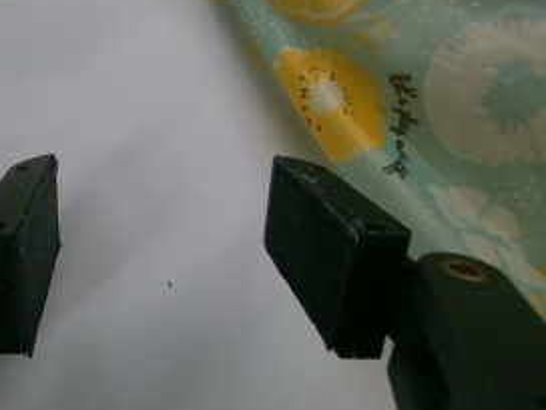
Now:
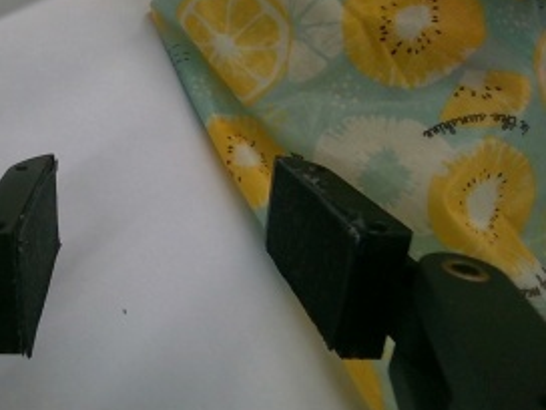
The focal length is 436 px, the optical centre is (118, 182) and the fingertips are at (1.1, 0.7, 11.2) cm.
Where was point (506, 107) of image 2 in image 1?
out of view
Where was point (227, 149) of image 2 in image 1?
[301, 93]
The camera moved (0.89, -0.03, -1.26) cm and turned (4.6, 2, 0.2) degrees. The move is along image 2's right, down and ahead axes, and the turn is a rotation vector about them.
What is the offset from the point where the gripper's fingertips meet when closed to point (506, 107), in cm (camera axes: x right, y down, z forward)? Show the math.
In image 1: out of view, so can't triangulate
Estimated depth ≈ 14.5 cm
Right of the camera ≈ 13.1 cm
Down from the camera ≈ -2.5 cm
Offset = (right, down, depth) - fingertips = (13.1, -2.5, 14.5) - (1.1, 0.7, 11.2) = (12.0, -3.2, 3.3) cm
Is that point where the fingertips would close? no
